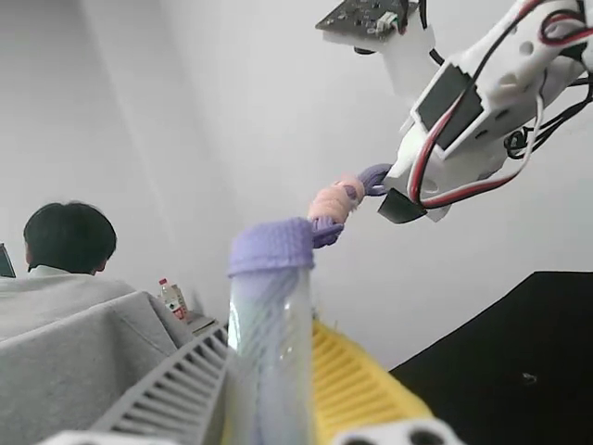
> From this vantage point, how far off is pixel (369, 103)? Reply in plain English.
The distance from the camera to pixel (369, 103) is 101.1 cm.
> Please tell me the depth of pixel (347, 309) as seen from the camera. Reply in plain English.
From the lens, pixel (347, 309) is about 141.0 cm away.
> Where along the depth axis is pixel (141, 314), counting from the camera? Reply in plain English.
Pixel (141, 314) is at a depth of 62.2 cm.
